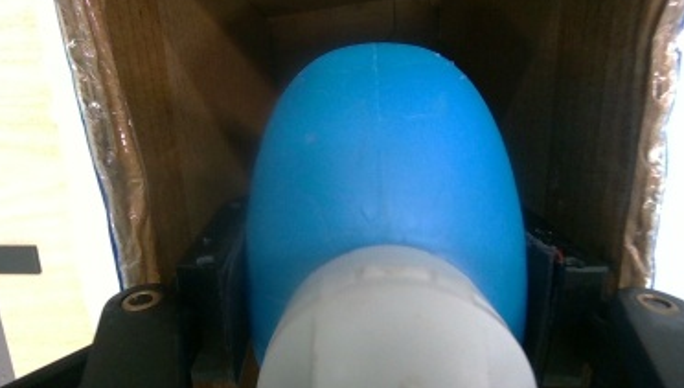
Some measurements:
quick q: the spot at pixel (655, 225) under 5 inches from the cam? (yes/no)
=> yes
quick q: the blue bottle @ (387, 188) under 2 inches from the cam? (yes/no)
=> no
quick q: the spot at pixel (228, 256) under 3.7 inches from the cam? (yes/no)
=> yes
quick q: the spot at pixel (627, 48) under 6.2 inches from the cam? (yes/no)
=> yes
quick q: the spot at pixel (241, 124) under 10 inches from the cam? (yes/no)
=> yes
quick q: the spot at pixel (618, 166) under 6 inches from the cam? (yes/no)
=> yes
